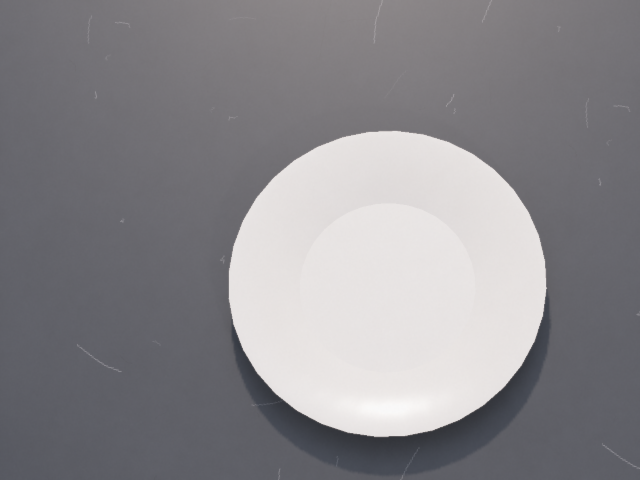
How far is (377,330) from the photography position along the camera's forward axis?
2.926 feet

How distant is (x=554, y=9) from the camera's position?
939 millimetres

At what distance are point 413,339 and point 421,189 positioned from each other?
74 millimetres

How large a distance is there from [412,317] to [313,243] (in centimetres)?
6.0

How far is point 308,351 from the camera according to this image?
2.910ft

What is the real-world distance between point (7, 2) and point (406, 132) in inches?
8.63

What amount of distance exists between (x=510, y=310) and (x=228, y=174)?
15.5cm

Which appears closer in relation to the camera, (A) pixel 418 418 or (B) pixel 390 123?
(A) pixel 418 418

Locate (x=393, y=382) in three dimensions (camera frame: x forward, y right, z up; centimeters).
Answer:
(88.1, 3.4, -6.7)

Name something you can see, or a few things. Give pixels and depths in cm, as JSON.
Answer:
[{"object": "plate", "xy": [387, 283], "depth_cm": 89.8}]

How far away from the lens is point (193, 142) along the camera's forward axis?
3.053ft

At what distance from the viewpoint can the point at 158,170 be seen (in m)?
0.927

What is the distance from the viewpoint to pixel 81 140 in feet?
3.067

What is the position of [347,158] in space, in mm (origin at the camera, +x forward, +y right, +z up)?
(908, 13, 39)

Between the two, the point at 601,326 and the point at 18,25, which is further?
the point at 18,25

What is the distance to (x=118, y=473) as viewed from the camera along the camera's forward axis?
2.900ft

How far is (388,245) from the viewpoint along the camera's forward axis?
904mm
